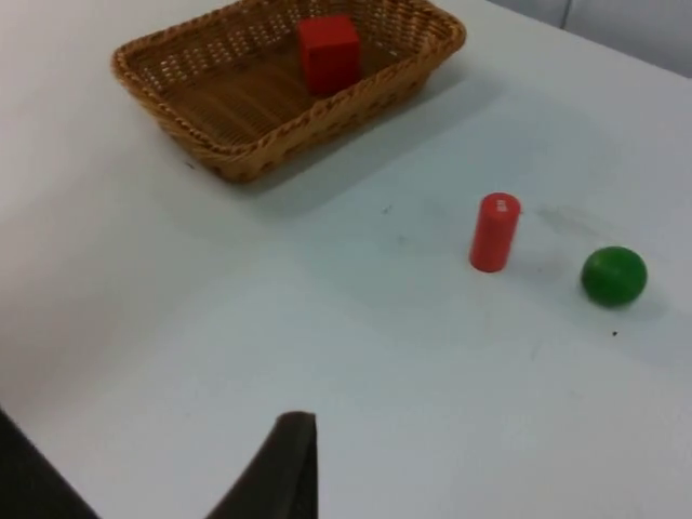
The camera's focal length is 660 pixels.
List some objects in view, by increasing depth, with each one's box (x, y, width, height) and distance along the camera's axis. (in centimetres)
- green ball: [581, 247, 67, 60]; 46.2 cm
- red cylinder: [469, 192, 52, 80]; 46.4 cm
- red cube: [298, 15, 63, 80]; 59.2 cm
- brown wicker basket: [112, 0, 354, 182]; 64.2 cm

